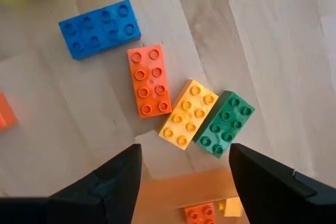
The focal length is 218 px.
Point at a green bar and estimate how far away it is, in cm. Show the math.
Position in the image: (222, 123)
Edges: (206, 149), (241, 97)
Size in the image = sqrt((241 - 206)^2 + (149 - 97)^2) = 63 px
Actual size: about 6.2 cm
Depth = focal length * actual size / size in the image = 218 * 6.2 / 63 = 21.5 cm
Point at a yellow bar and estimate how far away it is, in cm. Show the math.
Position in the image: (188, 114)
Edges: (170, 142), (204, 86)
Size in the image = sqrt((204 - 170)^2 + (142 - 86)^2) = 66 px
Actual size: about 6.3 cm
Depth = focal length * actual size / size in the image = 218 * 6.3 / 66 = 20.8 cm
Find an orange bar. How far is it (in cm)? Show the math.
Position in the image: (148, 80)
Edges: (143, 47), (155, 115)
Size in the image = sqrt((155 - 143)^2 + (115 - 47)^2) = 69 px
Actual size: about 6.3 cm
Depth = focal length * actual size / size in the image = 218 * 6.3 / 69 = 19.9 cm
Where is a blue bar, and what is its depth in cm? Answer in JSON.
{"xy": [99, 28], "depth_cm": 18.6}
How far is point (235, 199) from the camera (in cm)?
22.3
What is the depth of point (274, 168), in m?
0.077
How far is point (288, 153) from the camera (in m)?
0.259
